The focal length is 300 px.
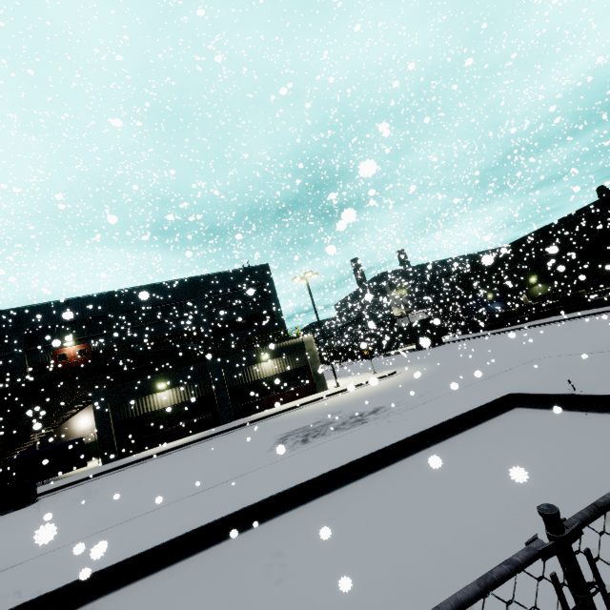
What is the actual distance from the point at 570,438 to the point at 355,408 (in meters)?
10.0

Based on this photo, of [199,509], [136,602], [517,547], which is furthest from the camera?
[199,509]

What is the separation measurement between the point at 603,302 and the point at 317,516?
32.5 meters

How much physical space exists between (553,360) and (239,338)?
27.0 meters

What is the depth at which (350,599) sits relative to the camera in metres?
4.17

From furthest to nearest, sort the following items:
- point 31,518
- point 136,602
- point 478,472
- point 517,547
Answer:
point 31,518, point 478,472, point 136,602, point 517,547

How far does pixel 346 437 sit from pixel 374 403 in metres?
5.98

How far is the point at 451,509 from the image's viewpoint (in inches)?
217

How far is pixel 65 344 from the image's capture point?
12.9 metres

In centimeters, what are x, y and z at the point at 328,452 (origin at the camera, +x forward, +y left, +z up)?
(921, -71, -445)

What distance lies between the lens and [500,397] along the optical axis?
9.66 metres

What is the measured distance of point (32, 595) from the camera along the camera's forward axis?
587 centimetres

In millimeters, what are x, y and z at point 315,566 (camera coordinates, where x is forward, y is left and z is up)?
(5055, -166, -4336)

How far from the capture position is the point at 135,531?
752 centimetres

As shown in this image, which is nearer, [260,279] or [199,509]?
[199,509]

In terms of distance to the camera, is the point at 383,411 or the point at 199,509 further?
the point at 383,411

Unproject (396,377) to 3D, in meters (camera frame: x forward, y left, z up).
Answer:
(22.78, -6.80, -5.45)

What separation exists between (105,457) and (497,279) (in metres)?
44.1

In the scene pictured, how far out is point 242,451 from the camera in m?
13.8

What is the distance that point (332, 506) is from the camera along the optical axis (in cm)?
686

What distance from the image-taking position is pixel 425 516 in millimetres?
5520

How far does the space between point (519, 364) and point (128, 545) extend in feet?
49.9

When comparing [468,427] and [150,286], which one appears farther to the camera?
[150,286]
